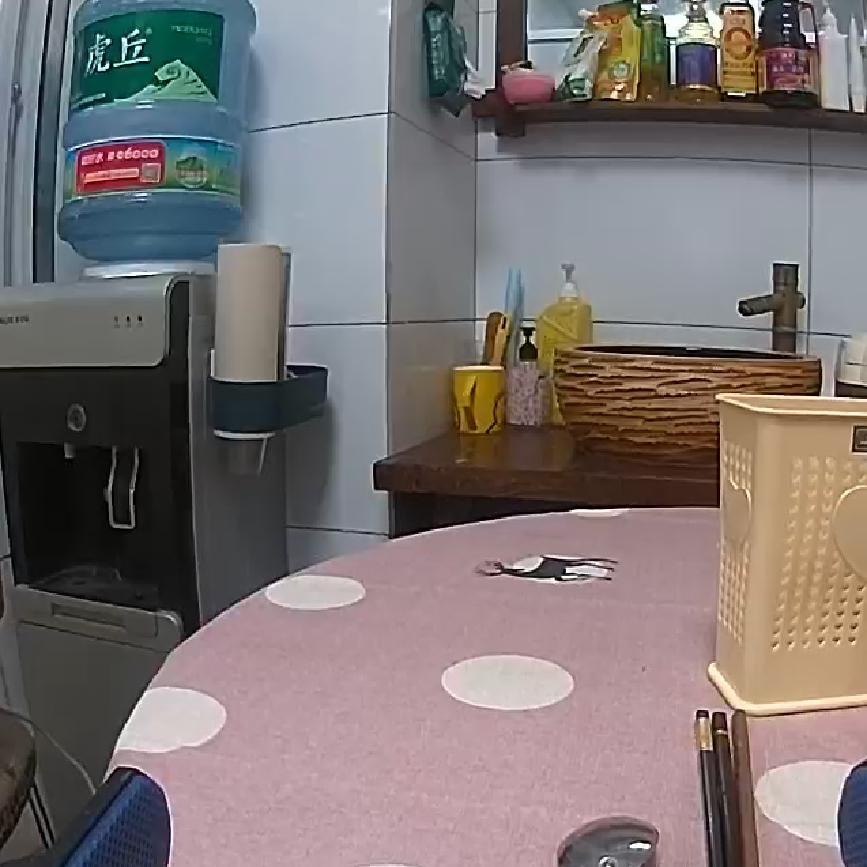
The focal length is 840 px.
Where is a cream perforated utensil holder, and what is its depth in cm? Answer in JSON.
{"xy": [852, 505], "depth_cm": 37.6}
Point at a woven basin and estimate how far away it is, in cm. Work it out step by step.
Pixel: (625, 395)
Edges: (683, 459), (688, 348)
Apparent span = sqrt((688 - 683)**2 + (459 - 348)**2) = 111 px
True span ~ 14.2 cm
Distance = focal length * true span / apparent span = 840 * 14.2 / 111 = 107.5 cm
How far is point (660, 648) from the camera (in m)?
0.494
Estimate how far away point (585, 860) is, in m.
0.282
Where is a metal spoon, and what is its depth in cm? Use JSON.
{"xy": [610, 849], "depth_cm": 28.4}
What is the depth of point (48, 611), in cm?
102.0
